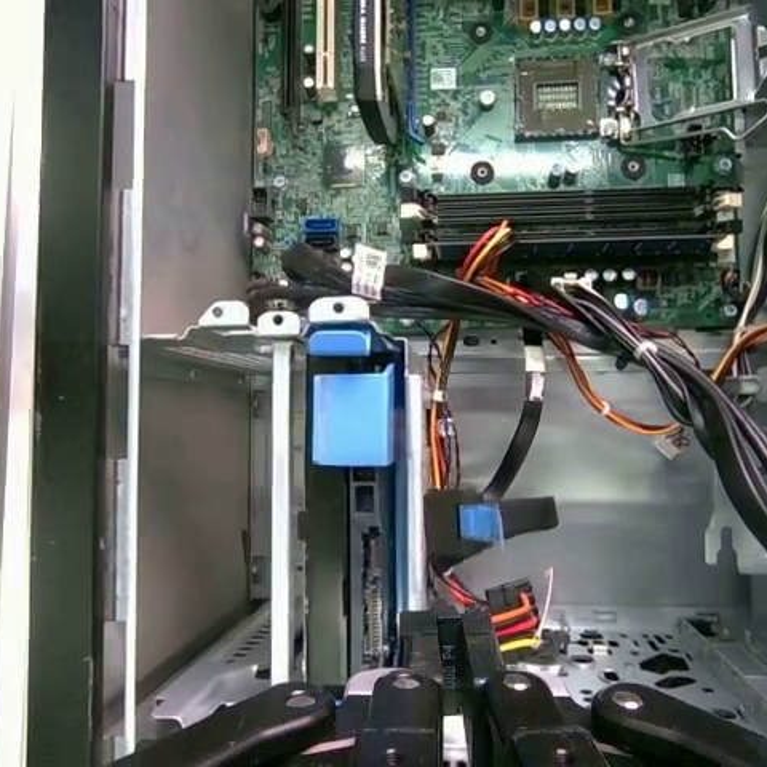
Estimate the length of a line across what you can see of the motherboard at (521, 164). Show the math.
True size: about 24.1 cm
Endpoints: (256, 164), (737, 164)
Size in the image = 737 - 256 = 481 px
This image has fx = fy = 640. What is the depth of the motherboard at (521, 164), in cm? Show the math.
Distance from the camera = focal length * true size / size in the image = 640 * 24.1 / 481 = 32.1 cm
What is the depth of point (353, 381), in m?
0.180
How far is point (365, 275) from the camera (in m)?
0.250
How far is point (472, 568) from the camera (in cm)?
32.7
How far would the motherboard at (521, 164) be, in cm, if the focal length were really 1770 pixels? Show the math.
Distance from the camera = focal length * true size / size in the image = 1770 * 24.1 / 481 = 88.7 cm
